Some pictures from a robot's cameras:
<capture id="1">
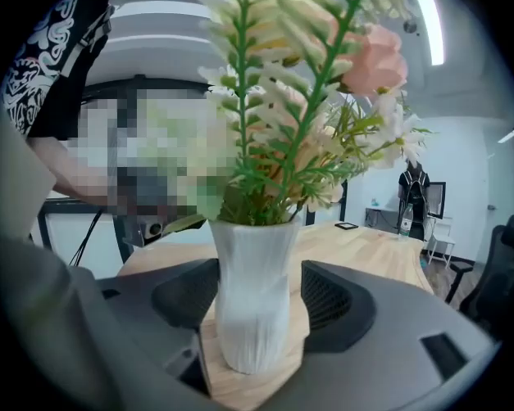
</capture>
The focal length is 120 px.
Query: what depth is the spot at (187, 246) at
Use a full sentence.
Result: Judging by eye, the spot at (187, 246) is 19.8 inches from the camera.
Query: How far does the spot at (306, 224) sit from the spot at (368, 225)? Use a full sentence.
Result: The real-world distance between the spot at (368, 225) and the spot at (306, 224) is approximately 64.1 inches.
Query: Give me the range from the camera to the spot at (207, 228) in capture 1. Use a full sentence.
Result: The spot at (207, 228) in capture 1 lies at roughly 36.5 inches from the camera.
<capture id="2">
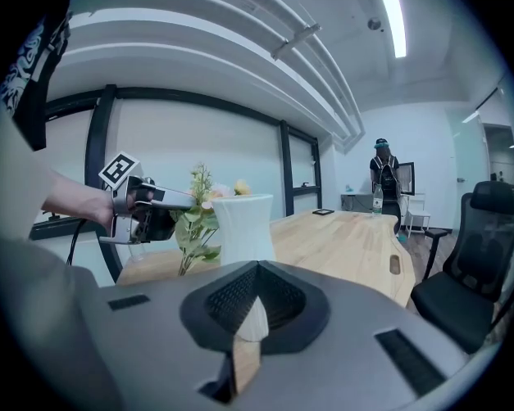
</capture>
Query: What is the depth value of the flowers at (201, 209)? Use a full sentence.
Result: The flowers at (201, 209) appear at a camera distance of 8.3 inches.
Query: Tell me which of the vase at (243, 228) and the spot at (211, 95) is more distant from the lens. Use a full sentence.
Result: Of the vase at (243, 228) and the spot at (211, 95), the one with the larger depth is the spot at (211, 95).
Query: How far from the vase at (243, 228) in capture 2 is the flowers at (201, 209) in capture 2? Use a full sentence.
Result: The actual distance between the flowers at (201, 209) in capture 2 and the vase at (243, 228) in capture 2 is close to 4.7 inches.
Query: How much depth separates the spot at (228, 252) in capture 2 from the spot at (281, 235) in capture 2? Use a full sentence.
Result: Behind the spot at (228, 252) in capture 2, at a greater camera distance, sits the spot at (281, 235) in capture 2, by 18.8 inches.
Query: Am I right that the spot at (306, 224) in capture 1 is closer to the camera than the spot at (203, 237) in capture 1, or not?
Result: no
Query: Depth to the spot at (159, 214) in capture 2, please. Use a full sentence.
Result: From the lens, the spot at (159, 214) in capture 2 is about 8.0 inches away.
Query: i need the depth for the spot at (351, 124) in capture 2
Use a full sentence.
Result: In camera coordinates, the spot at (351, 124) in capture 2 has a depth of 64.1 inches.
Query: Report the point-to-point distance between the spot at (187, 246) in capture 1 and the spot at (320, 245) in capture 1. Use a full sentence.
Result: From the spot at (187, 246) in capture 1 to the spot at (320, 245) in capture 1 it is 24.4 inches.
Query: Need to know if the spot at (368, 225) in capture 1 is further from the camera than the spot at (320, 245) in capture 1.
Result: yes
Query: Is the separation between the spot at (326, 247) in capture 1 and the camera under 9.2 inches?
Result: no
